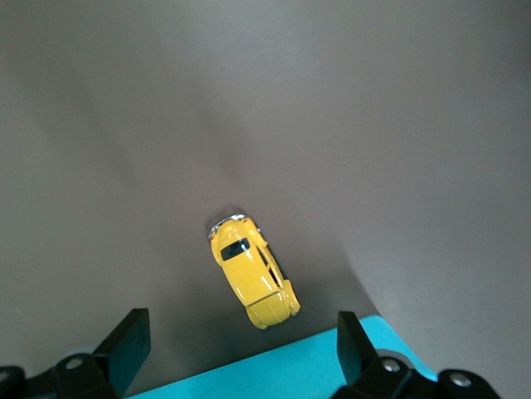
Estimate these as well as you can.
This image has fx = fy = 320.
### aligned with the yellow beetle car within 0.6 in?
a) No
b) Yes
a

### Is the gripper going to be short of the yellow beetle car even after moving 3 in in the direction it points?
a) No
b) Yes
b

